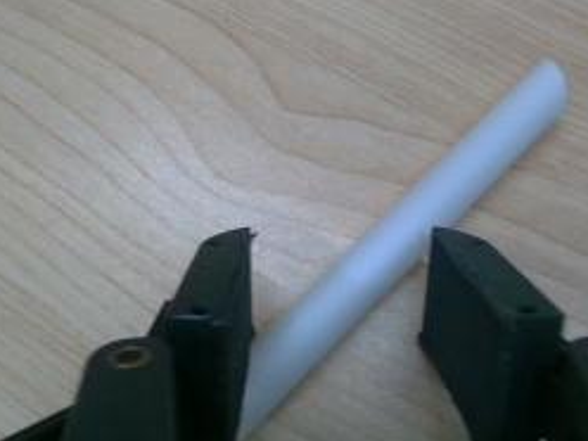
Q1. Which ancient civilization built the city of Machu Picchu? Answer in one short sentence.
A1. The Inca built Machu Picchu.

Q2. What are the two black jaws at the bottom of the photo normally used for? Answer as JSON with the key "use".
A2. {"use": "gripping and holding objects"}

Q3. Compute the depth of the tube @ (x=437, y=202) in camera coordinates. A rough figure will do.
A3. 0.11 m.

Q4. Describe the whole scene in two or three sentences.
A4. A long, pale, smooth cylindrical object lies diagonally on a surface with a light wood grain. Two black gripper jaws reach in from the bottom of the view, one on either side of it. The picture is slightly blurry, and a soft sheen of light shows on the surface.

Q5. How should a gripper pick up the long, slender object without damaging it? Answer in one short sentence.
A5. Line the jaws up across its narrow width and close them gently.

